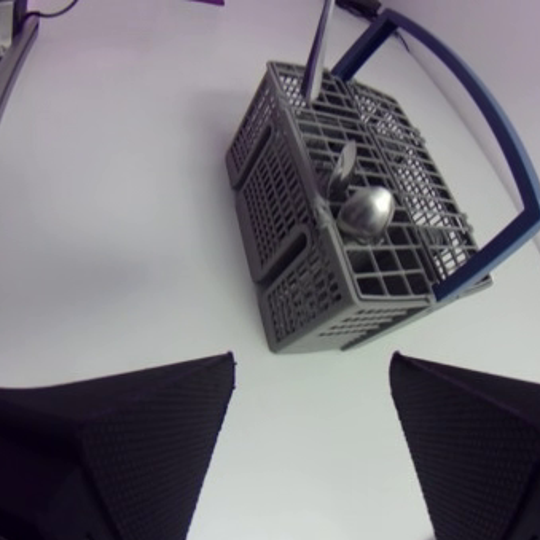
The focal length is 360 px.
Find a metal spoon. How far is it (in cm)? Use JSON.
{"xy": [365, 214], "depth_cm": 19.6}
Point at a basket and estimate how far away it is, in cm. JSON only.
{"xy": [348, 287], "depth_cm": 18.9}
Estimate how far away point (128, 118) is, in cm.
31.5
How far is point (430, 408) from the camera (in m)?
0.079
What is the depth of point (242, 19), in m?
0.530
